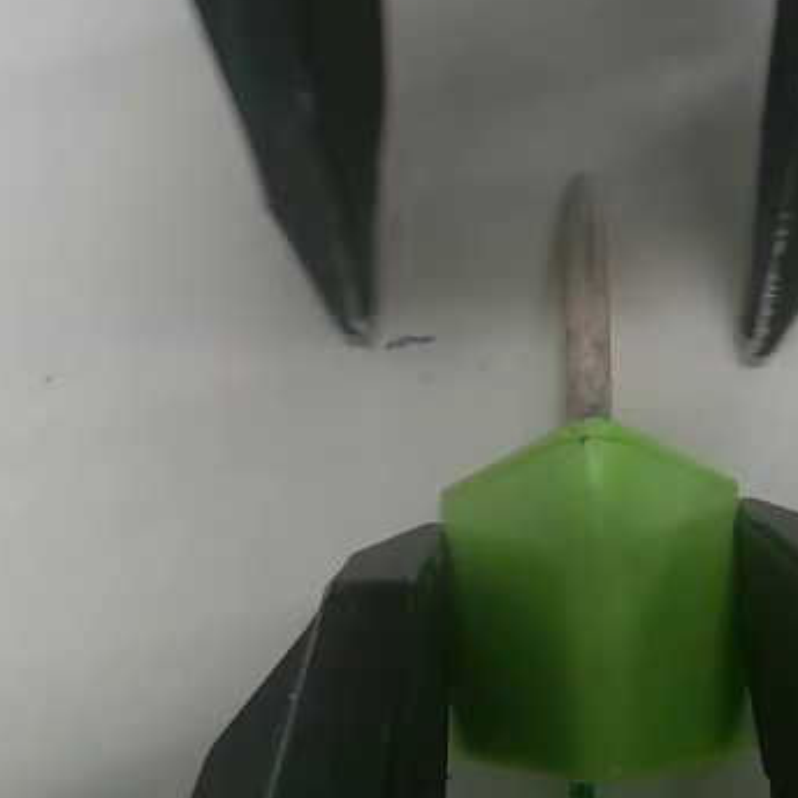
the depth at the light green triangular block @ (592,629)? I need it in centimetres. 7.9 centimeters.
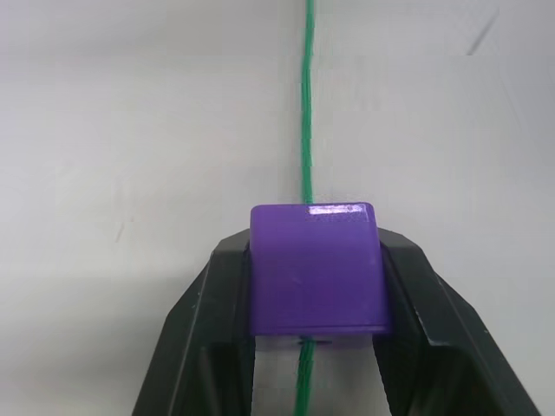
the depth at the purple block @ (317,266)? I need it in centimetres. 7.2 centimeters.
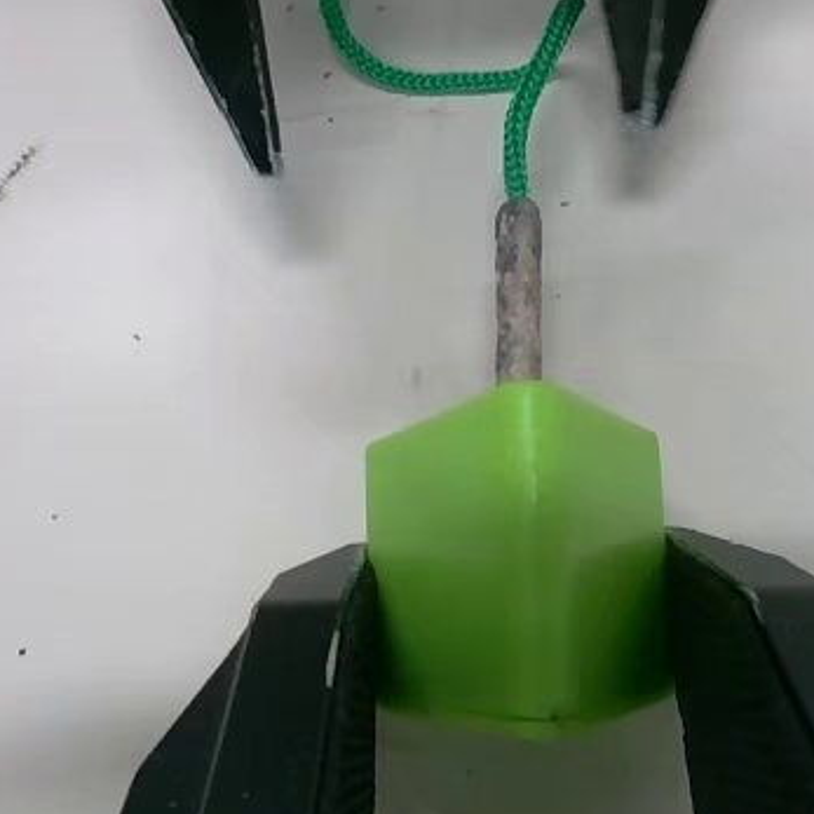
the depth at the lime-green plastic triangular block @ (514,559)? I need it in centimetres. 7.8 centimeters.
